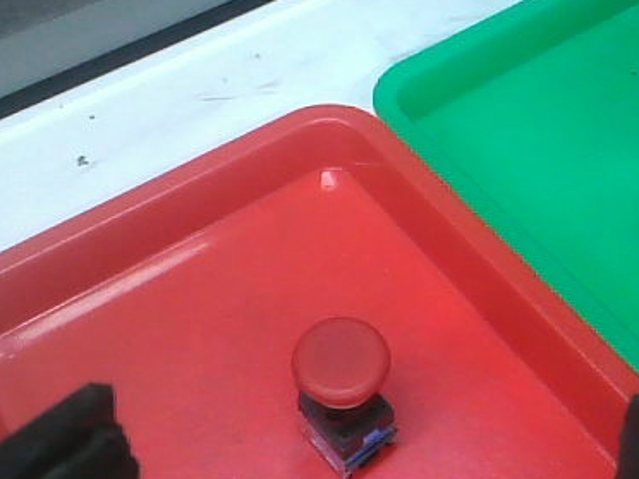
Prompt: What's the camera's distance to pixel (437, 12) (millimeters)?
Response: Approximately 570 mm

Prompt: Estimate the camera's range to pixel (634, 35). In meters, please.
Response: Approximately 0.538 m

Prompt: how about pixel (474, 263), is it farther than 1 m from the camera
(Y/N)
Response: N

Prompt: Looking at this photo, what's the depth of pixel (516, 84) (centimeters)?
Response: Approximately 51.8 cm

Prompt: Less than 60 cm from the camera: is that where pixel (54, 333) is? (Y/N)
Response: Y

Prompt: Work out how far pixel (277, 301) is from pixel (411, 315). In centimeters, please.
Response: Approximately 6.9 cm

